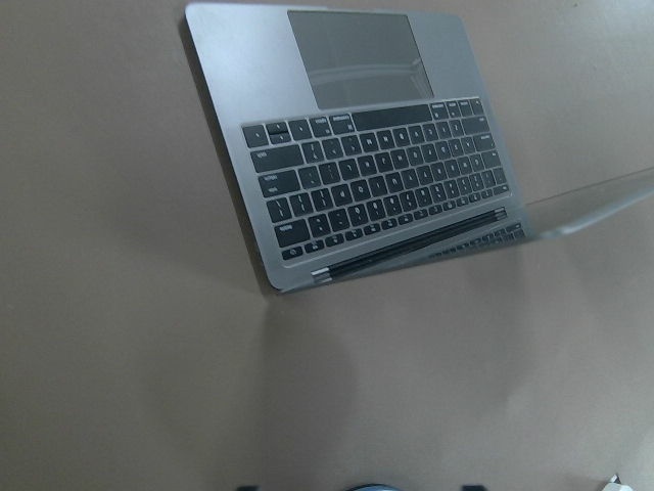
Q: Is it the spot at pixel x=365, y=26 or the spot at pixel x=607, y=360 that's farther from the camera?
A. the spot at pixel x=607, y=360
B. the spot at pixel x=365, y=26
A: A
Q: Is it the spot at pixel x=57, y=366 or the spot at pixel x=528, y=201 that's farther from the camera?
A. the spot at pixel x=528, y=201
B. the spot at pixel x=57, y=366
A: A
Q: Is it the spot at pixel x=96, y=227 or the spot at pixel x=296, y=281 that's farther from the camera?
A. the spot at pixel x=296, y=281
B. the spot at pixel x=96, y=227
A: A
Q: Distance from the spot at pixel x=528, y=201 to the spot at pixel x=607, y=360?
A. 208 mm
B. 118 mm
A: A
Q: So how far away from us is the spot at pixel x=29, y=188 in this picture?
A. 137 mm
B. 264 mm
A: B
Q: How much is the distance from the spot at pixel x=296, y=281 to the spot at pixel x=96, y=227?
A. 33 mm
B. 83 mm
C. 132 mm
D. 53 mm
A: C
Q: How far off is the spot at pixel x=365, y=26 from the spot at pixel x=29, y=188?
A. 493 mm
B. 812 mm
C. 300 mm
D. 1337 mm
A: C
